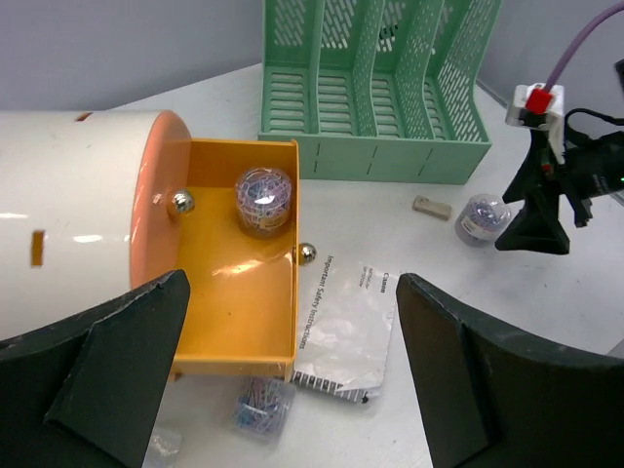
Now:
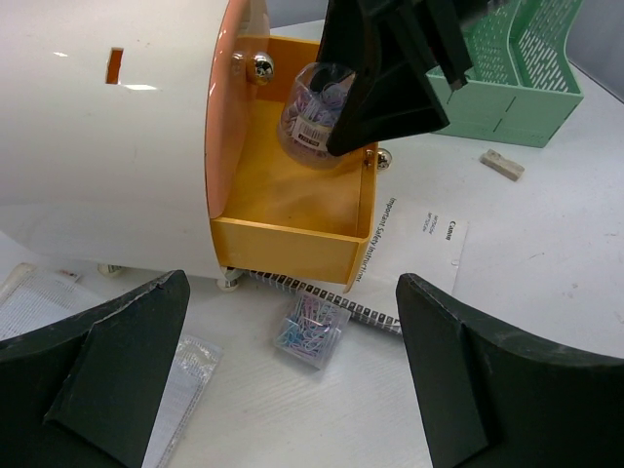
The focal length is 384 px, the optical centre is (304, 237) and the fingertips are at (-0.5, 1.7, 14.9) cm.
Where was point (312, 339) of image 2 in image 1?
[263, 420]
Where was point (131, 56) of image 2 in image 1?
[52, 236]
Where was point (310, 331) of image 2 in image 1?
[260, 412]
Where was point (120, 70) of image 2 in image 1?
[43, 252]
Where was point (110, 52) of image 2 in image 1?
[32, 235]
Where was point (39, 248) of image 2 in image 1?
out of view
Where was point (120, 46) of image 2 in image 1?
[41, 228]
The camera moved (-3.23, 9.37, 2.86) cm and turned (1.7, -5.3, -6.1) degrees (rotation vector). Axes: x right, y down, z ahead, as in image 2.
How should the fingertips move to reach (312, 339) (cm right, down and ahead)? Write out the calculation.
Same point in image 1: (263, 420)
Lens distortion: small
Without the rotation = (263, 420) rotated by (-1.7, 5.3, 6.1) degrees = (278, 429)
Disparity in y = 429 − 339 = 90 px
Pixels from centre = 429 − 237 = 192 px
Depth = (focal length × move down − pixels from centre × move ahead) ÷ disparity = (384 × 9.37 − 192 × 2.86) ÷ 90 = (3598.08 − 549.12) ÷ 90 = 3048.96 ÷ 90 = 33.9 cm
Right of the camera = (x − centre x) × depth ÷ focal length = (312 − 304) × 33.9 ÷ 384 = 0.7 cm
Down from the camera = (y − centre y) × depth ÷ focal length = (339 − 237) × 33.9 ÷ 384 = 9.0 cm
From the fingertips = (right, down, depth) − fingertips = (0.7, 9.0, 33.9) − (-0.5, 1.7, 14.9) = (1.2, 7.3, 19.0) cm
Would closing now pinch that exact spot? no
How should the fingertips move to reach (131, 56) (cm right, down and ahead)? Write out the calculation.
Same point in image 1: (52, 236)
Lens distortion: small
Without the rotation = (52, 236) rotated by (-1.7, 5.3, 6.1) degrees = (101, 224)
Disparity in y = 224 − 56 = 168 px
Pixels from centre = 224 − 237 = -13 px
Depth = (focal length × move down − pixels from centre × move ahead) ÷ disparity = (384 × 9.37 − (-13) × 2.86) ÷ 168 = (3598.08 − (-37.18)) ÷ 168 = 3635.26 ÷ 168 = 21.6 cm
Right of the camera ≈ -9.9 cm
Down from the camera ≈ -10.4 cm
From the fingertips = (right, down, depth) − fingertips = (-9.9, -10.4, 21.6) − (-0.5, 1.7, 14.9) = (-9.4, -12.1, 6.7) cm
Would closing now pinch that exact spot? no
